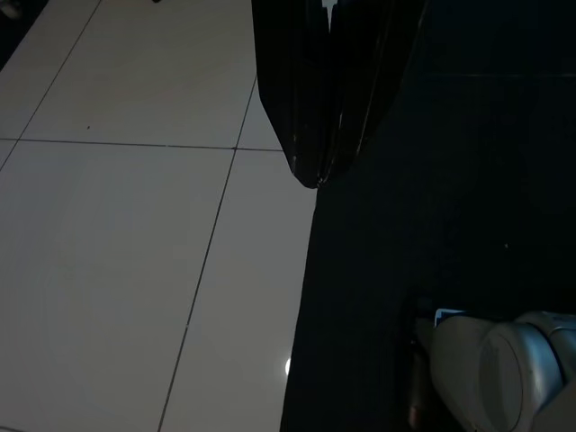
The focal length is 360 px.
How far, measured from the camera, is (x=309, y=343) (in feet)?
1.849

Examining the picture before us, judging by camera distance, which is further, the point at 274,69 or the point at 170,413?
the point at 170,413

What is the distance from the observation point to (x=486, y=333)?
0.298 meters

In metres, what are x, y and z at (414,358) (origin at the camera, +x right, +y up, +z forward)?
(0.183, -0.198, 0.516)

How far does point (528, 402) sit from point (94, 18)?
1.254 metres

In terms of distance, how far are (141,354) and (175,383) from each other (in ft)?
0.265

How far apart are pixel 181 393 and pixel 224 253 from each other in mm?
240

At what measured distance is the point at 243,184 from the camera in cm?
71.5

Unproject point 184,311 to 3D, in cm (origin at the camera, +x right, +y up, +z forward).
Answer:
(-17.9, -15.5, 61.7)

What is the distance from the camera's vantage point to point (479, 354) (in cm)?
30.4

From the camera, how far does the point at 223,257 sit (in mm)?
652

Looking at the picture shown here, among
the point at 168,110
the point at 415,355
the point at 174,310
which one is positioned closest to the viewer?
the point at 415,355

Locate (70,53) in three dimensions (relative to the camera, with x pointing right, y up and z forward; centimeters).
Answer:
(-58.3, 45.2, 94.7)

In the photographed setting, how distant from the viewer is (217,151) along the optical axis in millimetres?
761

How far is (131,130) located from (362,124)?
0.851 meters

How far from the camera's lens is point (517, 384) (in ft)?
0.809

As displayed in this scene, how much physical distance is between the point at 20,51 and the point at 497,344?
1276 millimetres

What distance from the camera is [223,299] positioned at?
617 millimetres

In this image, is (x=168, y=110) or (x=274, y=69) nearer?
(x=274, y=69)

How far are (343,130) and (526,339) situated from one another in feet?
0.826

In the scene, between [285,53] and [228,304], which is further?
[228,304]

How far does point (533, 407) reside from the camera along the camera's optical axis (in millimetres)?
230

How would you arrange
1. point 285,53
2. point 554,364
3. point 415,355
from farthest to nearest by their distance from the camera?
point 415,355
point 554,364
point 285,53
